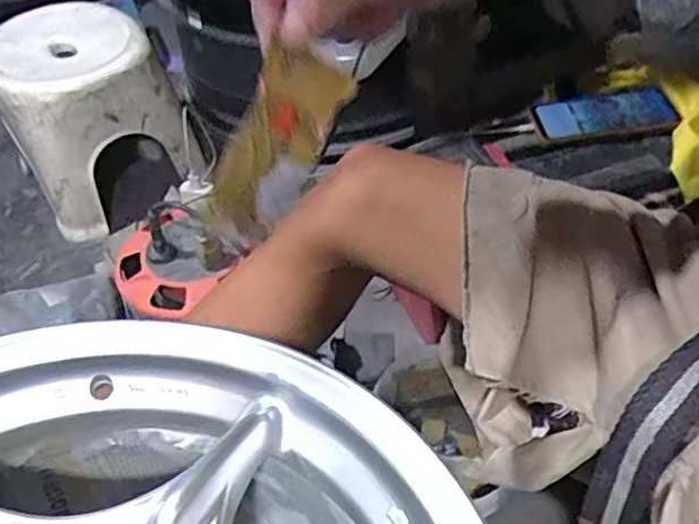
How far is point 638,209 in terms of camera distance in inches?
19.85

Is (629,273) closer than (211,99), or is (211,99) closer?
(629,273)

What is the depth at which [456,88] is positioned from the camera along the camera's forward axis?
29.86 inches

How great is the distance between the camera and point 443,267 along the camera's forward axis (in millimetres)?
542

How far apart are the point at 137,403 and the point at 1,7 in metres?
1.050

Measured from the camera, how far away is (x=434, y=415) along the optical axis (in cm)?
67.8

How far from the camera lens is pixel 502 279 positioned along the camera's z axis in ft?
1.611

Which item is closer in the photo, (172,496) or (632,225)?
(172,496)

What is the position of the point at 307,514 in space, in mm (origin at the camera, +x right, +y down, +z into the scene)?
(-28, 169, 429)

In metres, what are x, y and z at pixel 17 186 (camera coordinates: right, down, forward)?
(-0.516, -0.117, 1.029)

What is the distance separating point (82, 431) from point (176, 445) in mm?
61

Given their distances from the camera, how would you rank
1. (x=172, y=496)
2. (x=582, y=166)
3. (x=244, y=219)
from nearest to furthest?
(x=172, y=496) → (x=244, y=219) → (x=582, y=166)

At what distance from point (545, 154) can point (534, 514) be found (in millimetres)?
383

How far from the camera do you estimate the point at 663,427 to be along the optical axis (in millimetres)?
355

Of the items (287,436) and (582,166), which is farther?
(582,166)

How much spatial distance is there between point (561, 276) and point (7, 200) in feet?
2.846

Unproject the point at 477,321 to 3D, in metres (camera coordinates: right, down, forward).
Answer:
(0.099, 0.046, 0.501)

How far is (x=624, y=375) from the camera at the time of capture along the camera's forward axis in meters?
0.404

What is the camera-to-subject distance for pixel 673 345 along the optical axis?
14.85 inches

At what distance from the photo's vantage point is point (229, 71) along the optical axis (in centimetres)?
97.7

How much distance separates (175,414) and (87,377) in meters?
0.060

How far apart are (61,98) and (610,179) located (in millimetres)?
650

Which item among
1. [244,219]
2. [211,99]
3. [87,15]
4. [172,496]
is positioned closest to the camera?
[172,496]
